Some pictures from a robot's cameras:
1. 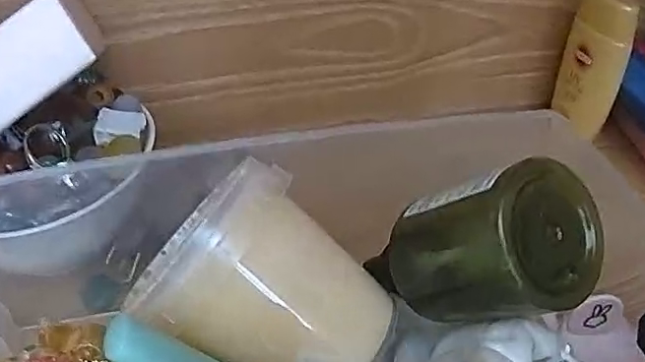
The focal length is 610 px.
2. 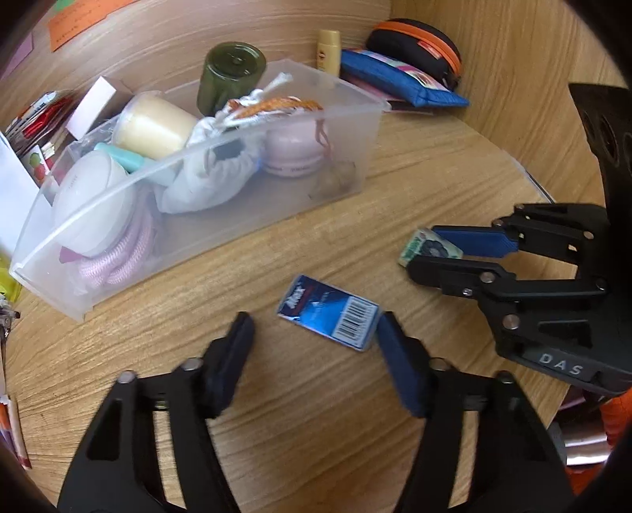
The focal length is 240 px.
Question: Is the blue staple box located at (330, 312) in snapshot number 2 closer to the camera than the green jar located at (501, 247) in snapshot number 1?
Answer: yes

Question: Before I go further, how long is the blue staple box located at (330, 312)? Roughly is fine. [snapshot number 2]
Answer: ~5 cm

